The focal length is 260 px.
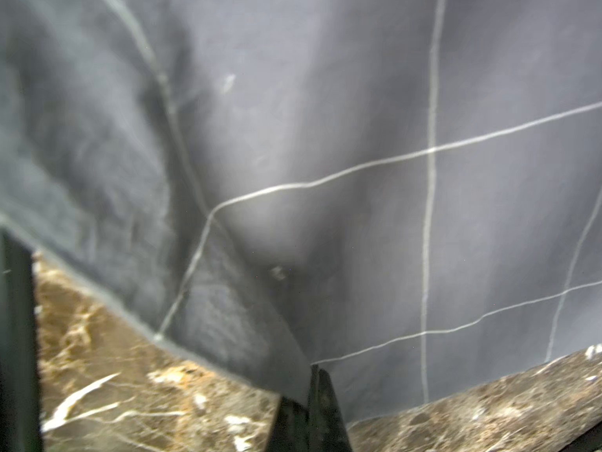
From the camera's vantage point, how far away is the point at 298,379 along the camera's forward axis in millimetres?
83

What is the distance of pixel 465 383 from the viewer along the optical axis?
0.581 ft

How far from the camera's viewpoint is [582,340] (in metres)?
0.173

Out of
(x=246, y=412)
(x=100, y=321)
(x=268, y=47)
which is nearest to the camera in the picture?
(x=268, y=47)

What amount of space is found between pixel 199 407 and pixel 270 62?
0.170 metres

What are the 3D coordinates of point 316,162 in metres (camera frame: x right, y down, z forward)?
(0.005, -0.018, 0.083)

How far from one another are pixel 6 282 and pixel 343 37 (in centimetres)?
14.2

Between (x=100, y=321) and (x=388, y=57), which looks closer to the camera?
(x=388, y=57)

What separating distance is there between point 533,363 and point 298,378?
0.192 m

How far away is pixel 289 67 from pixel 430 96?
4.3 centimetres

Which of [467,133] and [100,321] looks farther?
[100,321]

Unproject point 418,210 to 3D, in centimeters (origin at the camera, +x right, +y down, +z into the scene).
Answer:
(4.4, -0.5, 9.8)

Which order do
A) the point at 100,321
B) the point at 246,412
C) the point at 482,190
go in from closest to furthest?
the point at 482,190 → the point at 100,321 → the point at 246,412

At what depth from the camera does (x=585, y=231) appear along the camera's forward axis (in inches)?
4.43

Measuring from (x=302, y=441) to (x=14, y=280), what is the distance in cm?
11.9

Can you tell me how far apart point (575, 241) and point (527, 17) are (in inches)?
3.69

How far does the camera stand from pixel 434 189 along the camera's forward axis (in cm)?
9.3

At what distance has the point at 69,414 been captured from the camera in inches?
5.49

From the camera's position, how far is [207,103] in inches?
2.73

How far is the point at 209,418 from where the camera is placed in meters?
0.160

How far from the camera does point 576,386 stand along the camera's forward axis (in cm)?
21.2

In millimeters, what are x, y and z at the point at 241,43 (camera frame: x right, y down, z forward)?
(-14, -41, 64)

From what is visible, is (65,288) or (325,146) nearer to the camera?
(325,146)
